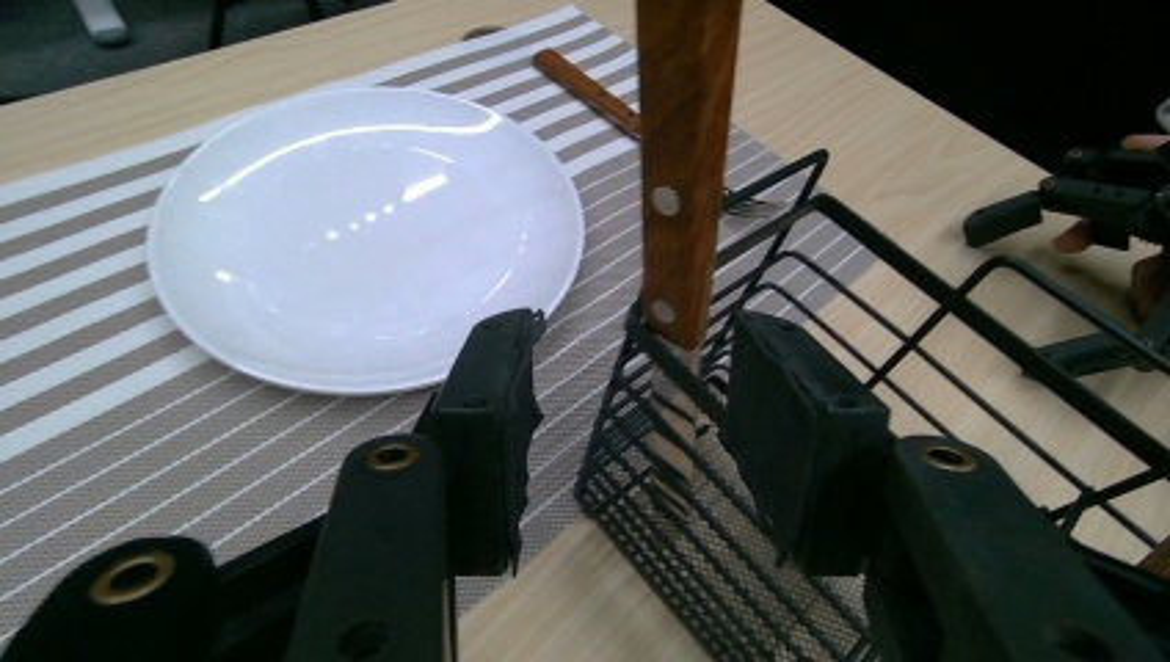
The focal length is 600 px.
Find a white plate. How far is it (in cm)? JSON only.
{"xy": [368, 222], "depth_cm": 30.5}
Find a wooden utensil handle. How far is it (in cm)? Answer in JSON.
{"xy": [550, 62], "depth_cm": 40.1}
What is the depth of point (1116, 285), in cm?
36.1
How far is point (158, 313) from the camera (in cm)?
26.5
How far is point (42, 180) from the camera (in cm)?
29.8
